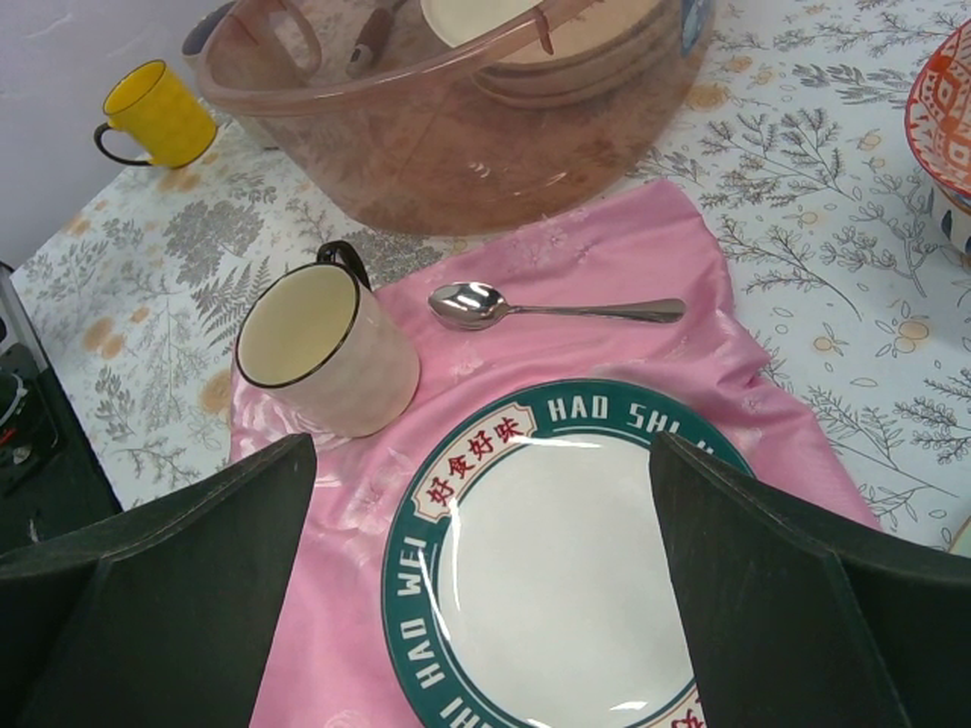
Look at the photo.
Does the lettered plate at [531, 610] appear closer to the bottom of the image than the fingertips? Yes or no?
Yes.
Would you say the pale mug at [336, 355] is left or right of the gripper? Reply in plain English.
The pale mug at [336, 355] is positioned to the gripper's left.
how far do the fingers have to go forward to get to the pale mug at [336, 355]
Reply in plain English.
The forward distance from the fingertips along the tool axis to the pale mug at [336, 355] is 13.7 centimetres.
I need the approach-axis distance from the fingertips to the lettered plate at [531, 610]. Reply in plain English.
Measured along the approach axis, the fingertips are short of the lettered plate at [531, 610] by 1.9 centimetres.
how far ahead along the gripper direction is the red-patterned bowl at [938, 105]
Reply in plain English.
To be level with the red-patterned bowl at [938, 105], the gripper must still advance 18.1 centimetres.
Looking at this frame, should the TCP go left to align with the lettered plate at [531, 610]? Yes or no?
no
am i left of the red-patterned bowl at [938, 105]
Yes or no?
yes
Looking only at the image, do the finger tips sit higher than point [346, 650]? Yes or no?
Yes.
